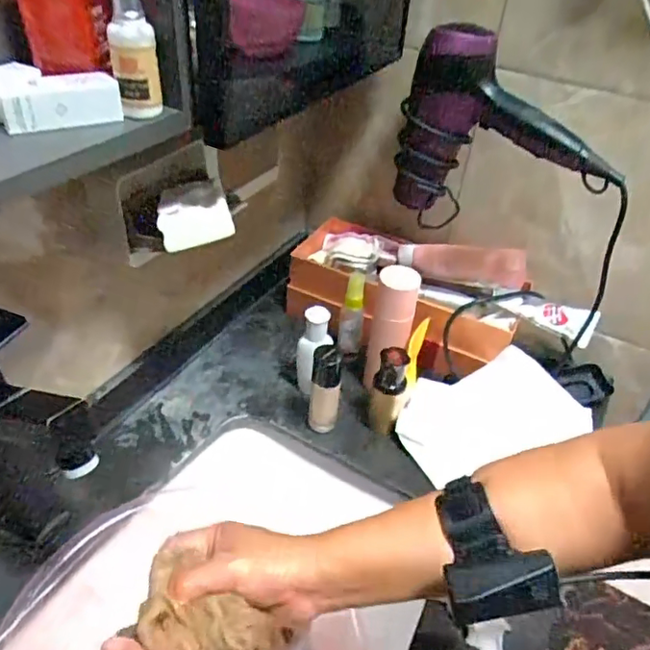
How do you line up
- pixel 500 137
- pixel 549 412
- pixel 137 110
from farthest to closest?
1. pixel 549 412
2. pixel 500 137
3. pixel 137 110

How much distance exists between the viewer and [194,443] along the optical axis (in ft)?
2.07

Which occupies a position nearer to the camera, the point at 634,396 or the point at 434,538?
the point at 434,538

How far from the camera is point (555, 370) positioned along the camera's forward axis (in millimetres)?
720

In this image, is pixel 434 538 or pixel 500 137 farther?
pixel 500 137

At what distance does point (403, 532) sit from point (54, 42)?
1.374ft

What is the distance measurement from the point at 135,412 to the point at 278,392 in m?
0.17

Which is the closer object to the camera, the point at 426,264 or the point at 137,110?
the point at 137,110

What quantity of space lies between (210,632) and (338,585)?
0.09 metres

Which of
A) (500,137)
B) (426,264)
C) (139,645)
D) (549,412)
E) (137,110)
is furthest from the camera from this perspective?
(426,264)

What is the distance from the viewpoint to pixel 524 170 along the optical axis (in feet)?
2.12

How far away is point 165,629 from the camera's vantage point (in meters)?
0.36

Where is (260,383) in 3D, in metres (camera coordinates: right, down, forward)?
(-0.083, 0.074, 0.700)

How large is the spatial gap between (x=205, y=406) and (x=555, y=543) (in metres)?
0.43

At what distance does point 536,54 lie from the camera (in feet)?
1.96

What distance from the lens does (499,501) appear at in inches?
15.09

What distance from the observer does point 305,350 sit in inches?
25.85

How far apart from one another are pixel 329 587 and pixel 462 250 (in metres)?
0.48

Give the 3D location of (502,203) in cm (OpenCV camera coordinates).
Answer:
(22.3, -15.3, 68.8)

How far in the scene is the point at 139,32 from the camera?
0.35 m

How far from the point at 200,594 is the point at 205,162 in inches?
14.75

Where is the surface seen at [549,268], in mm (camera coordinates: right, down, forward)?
(291, -73, 711)

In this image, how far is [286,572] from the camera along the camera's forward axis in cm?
38.9
